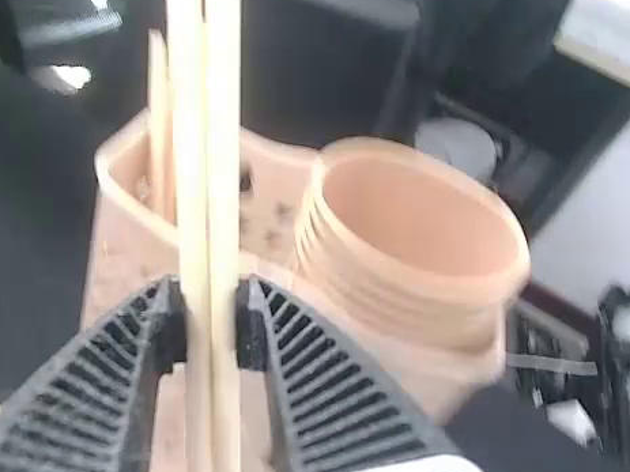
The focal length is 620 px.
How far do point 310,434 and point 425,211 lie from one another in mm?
168

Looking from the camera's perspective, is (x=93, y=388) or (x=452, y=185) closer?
(x=93, y=388)

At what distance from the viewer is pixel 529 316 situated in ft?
5.583

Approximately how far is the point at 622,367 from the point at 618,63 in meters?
0.717

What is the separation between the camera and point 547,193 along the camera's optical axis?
1.509 meters

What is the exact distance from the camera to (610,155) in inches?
60.72

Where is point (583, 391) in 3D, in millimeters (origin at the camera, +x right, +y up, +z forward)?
(608, -352, 1484)

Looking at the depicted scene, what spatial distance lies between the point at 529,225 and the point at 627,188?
23.7cm

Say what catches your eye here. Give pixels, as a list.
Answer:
- basket (125, 248)

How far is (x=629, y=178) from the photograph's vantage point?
1540 mm

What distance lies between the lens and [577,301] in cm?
172.0

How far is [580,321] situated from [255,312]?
5.701 ft

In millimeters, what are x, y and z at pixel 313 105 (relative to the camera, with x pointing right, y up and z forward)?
(-1, 96, 450)

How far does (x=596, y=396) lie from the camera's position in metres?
1.466

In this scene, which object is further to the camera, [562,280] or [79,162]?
[562,280]

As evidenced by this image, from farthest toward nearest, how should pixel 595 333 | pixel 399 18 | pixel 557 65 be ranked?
pixel 595 333, pixel 557 65, pixel 399 18

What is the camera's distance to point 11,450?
84 millimetres

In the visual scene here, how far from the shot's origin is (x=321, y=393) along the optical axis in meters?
0.102
